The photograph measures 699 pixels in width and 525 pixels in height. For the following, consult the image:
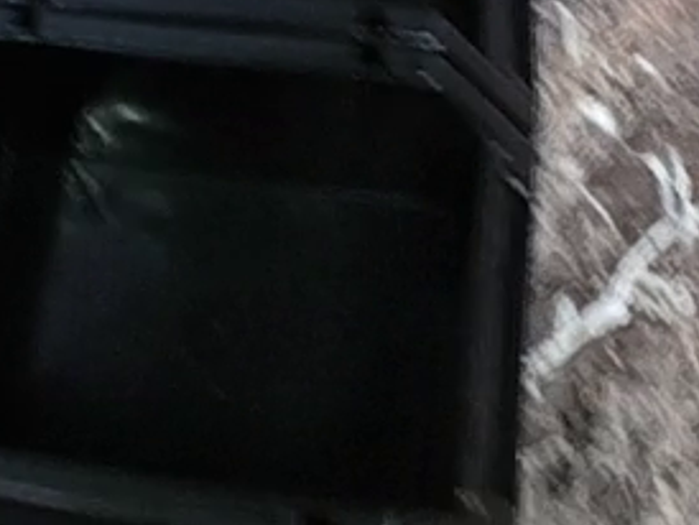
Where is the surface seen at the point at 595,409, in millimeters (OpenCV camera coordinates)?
(79, 48, 272)

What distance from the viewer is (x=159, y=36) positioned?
0.210 m

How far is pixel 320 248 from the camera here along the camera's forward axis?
0.895ft

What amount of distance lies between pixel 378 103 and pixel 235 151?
55mm

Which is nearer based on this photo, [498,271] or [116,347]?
[498,271]

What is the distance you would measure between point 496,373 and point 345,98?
80 millimetres

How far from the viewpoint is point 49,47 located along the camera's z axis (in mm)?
212

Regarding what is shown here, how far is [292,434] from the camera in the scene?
257 mm

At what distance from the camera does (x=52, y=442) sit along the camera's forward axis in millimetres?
248

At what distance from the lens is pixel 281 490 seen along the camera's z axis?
0.825 ft

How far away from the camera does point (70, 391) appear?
0.253 m

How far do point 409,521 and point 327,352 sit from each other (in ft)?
0.287

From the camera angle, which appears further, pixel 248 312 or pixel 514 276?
pixel 248 312

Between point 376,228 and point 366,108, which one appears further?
point 376,228

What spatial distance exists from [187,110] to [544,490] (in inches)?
6.19

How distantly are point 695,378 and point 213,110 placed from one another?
0.178 metres

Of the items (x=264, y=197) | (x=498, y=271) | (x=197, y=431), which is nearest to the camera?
(x=498, y=271)

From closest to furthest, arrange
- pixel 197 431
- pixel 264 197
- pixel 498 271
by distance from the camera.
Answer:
pixel 498 271 < pixel 197 431 < pixel 264 197

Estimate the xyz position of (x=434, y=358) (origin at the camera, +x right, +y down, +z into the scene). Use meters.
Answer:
(0.026, 0.029, 0.268)

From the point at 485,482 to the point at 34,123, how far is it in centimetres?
16.7

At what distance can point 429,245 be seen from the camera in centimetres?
27.7

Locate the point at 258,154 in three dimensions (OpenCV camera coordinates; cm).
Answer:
(-2.7, -3.3, 26.1)

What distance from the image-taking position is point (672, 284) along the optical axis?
11.25 inches
